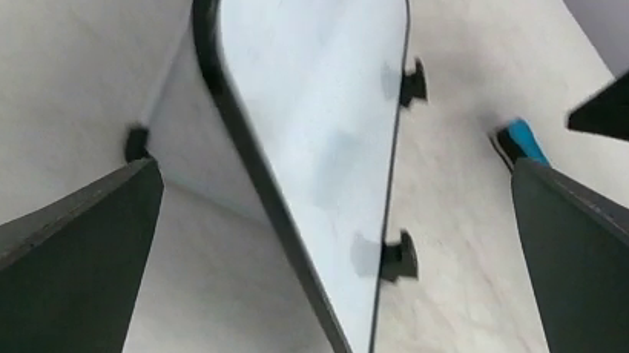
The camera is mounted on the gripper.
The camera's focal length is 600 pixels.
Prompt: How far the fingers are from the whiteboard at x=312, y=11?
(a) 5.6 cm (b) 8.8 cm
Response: (b) 8.8 cm

